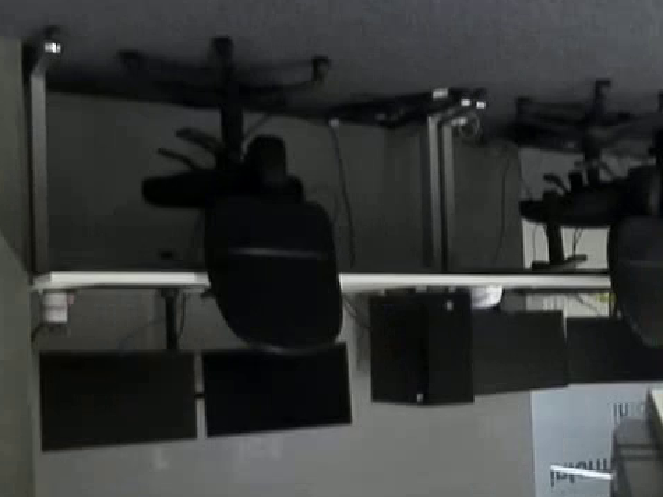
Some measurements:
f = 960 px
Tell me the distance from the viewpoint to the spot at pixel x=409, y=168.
About 12.7ft
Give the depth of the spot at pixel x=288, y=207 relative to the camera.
About 10.1ft
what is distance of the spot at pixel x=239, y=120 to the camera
About 10.8ft
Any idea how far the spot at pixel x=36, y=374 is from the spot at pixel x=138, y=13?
About 4.0ft
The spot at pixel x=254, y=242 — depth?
About 9.7ft
